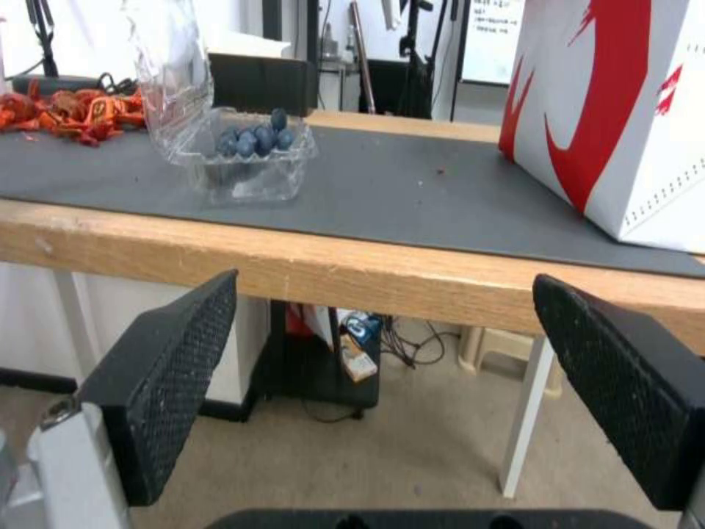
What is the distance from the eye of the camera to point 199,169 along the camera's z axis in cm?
25.9

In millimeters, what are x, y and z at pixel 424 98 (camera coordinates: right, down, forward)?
(365, -662, 1836)

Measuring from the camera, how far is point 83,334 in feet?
3.452

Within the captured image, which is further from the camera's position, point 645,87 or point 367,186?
point 367,186

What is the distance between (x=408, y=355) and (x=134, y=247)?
134.2 centimetres

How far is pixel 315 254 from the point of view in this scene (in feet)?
0.695

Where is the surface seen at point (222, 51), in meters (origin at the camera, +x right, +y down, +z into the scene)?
(-0.253, -0.318, 0.684)

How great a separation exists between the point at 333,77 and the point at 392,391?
1.199m

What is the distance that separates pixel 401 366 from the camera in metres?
1.432

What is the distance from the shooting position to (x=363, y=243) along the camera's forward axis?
0.231 m

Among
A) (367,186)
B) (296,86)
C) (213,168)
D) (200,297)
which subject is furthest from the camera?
(296,86)

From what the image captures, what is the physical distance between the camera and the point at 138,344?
0.264ft

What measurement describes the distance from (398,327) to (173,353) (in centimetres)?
157.7

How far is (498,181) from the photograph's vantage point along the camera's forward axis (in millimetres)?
374

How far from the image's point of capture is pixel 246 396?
1.181 meters

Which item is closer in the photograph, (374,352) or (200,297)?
(200,297)

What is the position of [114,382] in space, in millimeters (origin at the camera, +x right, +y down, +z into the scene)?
(-47, 17, 70)

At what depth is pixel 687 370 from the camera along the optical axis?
7.2 cm

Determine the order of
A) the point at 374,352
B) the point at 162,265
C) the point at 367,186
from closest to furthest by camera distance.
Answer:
the point at 162,265
the point at 367,186
the point at 374,352

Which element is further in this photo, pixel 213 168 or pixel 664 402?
pixel 213 168

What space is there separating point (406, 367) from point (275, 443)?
564 millimetres

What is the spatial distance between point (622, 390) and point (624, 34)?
0.846 feet

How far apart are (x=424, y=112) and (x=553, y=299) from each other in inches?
75.63
